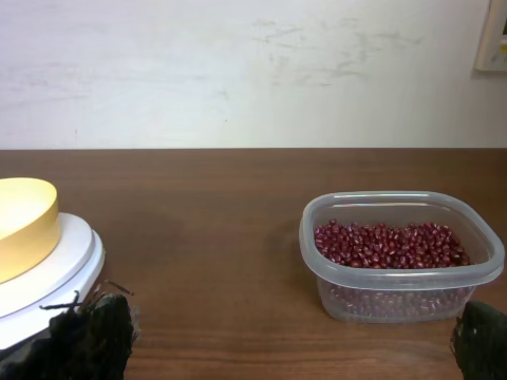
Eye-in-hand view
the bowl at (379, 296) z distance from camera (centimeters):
26.9
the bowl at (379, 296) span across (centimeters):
15.4
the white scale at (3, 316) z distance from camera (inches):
10.3
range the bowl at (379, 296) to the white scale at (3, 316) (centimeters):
29.1
